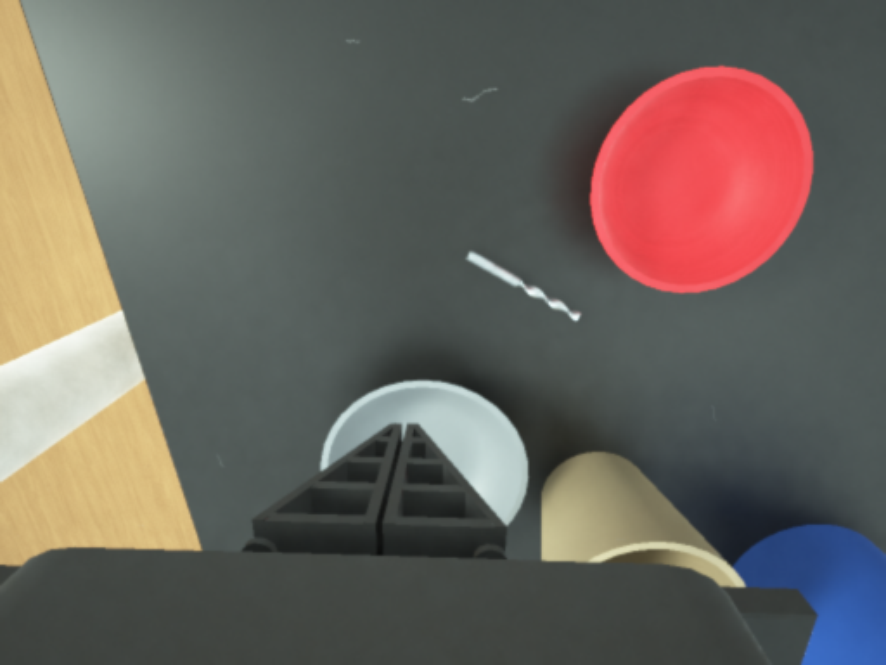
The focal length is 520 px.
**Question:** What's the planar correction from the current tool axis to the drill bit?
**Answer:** 0.042 meters right; 0.015 meters up.

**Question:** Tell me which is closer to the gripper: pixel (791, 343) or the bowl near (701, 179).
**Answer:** The bowl near (701, 179).

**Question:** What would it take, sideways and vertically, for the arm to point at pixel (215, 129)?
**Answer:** 0.090 meters left; 0.080 meters up.

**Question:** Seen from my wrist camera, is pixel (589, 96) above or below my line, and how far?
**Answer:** 0.092 meters up.

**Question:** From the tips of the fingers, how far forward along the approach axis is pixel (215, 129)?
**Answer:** 0.124 meters.

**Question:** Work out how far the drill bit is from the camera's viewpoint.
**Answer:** 0.235 meters.

